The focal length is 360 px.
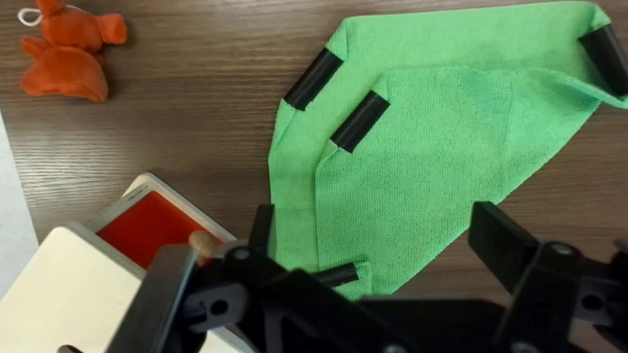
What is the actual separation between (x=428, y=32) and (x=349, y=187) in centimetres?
12.9

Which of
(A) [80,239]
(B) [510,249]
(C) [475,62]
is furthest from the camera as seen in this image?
(C) [475,62]

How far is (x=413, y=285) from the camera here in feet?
1.057

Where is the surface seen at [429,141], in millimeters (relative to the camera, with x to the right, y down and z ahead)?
(88, -28, 278)

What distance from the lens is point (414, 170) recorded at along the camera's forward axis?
28.6 centimetres

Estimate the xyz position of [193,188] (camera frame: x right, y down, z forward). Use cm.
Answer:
(-10.6, 0.9, 31.1)

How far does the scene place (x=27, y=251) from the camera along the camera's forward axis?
33.6 cm

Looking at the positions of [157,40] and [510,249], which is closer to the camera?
[510,249]

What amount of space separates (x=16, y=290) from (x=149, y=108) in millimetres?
153

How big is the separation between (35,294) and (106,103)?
5.91 inches

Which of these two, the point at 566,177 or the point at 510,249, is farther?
the point at 566,177

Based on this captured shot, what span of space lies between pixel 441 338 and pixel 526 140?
24.2cm

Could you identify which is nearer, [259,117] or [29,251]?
[259,117]

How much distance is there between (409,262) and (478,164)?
0.324 ft

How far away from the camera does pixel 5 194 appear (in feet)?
1.050

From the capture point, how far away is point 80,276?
218 mm

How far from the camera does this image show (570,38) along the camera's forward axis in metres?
0.252

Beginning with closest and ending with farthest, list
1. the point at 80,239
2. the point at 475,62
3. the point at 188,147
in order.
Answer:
the point at 80,239
the point at 475,62
the point at 188,147

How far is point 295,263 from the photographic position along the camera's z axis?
316 mm

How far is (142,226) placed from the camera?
273 millimetres

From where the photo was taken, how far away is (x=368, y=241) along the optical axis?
1.002 feet

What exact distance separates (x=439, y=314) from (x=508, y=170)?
230 millimetres

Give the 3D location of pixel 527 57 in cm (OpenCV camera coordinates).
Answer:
(15.1, -8.7, 25.7)
